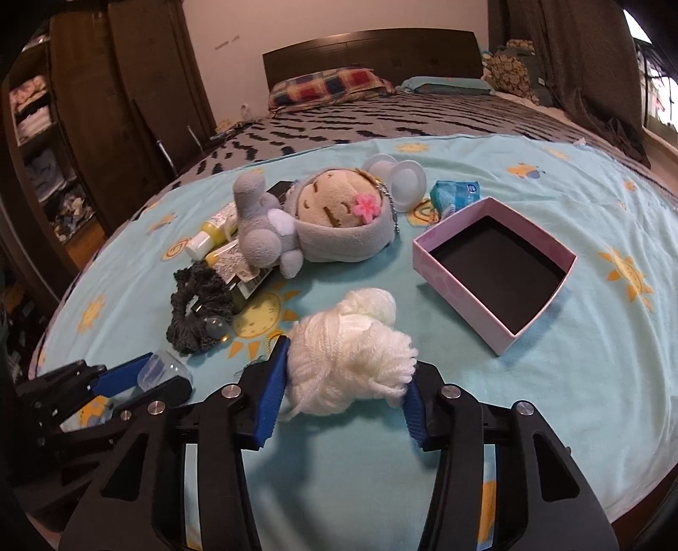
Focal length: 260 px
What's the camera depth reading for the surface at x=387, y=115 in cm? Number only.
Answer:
66.3
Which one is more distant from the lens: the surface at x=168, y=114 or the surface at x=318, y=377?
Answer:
surface at x=168, y=114
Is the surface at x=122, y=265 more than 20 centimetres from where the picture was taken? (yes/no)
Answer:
yes
